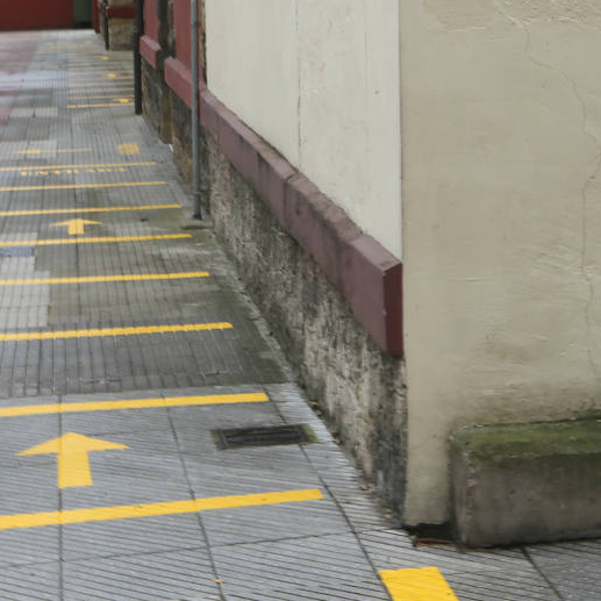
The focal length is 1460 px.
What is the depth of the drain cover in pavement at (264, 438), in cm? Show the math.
Opposite edges: (214, 439), (313, 433)
Physical size: about 37.7 cm
Apparent size = sqrt((313 - 214)^2 + (439 - 433)^2) = 99 px
Depth = focal length * physical size / apparent size = 1460 * 37.7 / 99 = 556.0 cm
